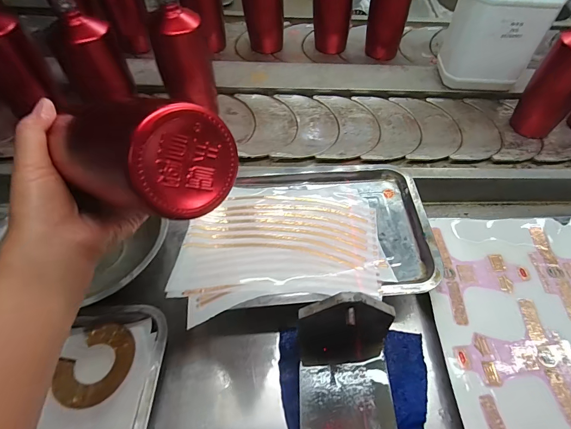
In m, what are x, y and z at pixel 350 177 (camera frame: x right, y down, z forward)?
(0.099, -0.057, 0.494)

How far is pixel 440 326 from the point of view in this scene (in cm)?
39.9

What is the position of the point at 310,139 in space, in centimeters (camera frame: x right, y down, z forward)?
(4.7, -13.3, 58.6)

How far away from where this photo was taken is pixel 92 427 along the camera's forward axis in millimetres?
374

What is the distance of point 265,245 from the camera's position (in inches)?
17.29

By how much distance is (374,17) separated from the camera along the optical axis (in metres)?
0.69

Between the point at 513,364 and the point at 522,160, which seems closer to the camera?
the point at 513,364

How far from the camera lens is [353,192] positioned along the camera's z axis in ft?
1.58

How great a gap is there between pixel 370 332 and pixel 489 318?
5.96 inches

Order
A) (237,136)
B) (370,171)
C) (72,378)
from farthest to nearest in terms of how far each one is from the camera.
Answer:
(237,136), (370,171), (72,378)

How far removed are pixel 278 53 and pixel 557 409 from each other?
0.78m

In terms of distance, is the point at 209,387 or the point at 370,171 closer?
the point at 209,387

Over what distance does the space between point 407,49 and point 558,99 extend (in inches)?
13.84

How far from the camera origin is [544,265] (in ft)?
1.46

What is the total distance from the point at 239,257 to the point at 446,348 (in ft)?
0.89

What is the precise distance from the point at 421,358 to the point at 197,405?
0.844ft

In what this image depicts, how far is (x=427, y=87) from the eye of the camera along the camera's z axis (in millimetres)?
641

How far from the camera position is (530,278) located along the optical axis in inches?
17.11

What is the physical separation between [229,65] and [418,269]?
21.75 inches

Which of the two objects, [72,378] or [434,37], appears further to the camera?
[434,37]

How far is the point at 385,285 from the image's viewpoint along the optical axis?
0.38 m

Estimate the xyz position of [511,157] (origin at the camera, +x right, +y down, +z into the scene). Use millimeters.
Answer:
(393, -100, 540)

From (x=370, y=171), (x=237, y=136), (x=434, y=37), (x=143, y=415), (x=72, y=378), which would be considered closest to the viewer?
(x=143, y=415)
